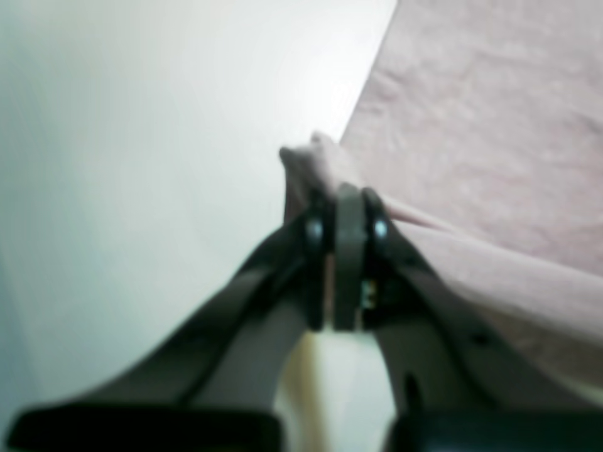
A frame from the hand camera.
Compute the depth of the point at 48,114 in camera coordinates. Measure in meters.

0.217 m

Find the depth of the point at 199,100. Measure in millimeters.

210 mm

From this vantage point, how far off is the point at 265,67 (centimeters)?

20.9 cm

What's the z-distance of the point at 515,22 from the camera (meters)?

0.199 m

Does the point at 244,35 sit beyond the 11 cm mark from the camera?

Yes

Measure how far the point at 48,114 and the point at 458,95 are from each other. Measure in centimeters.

24.4 cm

